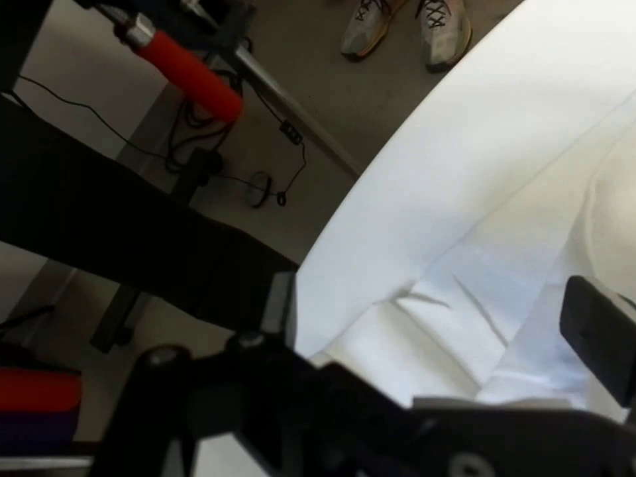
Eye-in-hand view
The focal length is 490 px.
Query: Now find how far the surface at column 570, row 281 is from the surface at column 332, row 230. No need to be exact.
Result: 120 mm
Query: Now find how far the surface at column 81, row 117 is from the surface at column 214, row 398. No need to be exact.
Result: 1875 mm
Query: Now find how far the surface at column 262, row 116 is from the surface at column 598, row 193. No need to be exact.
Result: 1335 mm
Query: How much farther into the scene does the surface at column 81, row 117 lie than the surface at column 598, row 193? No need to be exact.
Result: 1551 mm
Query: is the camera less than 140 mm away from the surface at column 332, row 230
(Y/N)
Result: N
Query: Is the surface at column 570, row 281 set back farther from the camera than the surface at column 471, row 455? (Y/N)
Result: Y
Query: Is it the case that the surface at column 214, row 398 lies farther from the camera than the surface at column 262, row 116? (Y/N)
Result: N
